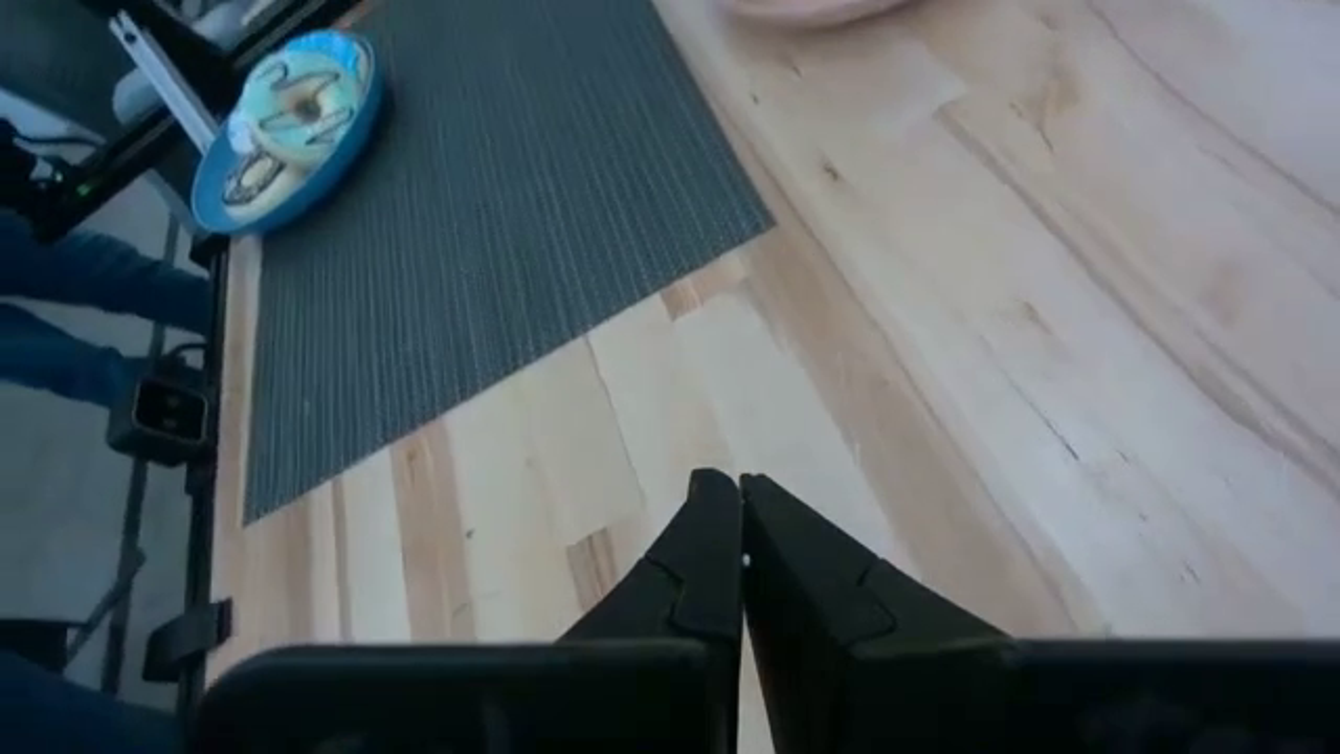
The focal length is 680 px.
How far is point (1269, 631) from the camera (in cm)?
19.4
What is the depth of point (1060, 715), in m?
0.036
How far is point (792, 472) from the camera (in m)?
0.275
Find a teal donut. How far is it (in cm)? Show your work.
Location: (300, 103)
Edge pixels: (266, 151), (326, 58)
Apparent size = √((326 - 266)² + (151 - 58)²) = 111 px
True size ≈ 8.3 cm
Depth = focal length · true size / apparent size = 680 · 8.3 / 111 = 50.8 cm
